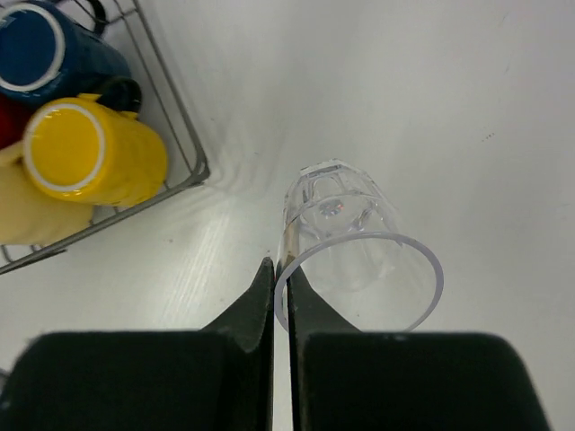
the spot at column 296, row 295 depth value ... 4.0 inches
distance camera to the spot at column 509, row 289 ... 13.5 inches
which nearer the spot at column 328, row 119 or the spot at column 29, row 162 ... the spot at column 29, row 162
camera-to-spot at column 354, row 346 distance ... 1.3 inches
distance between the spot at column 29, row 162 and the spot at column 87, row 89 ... 3.0 inches
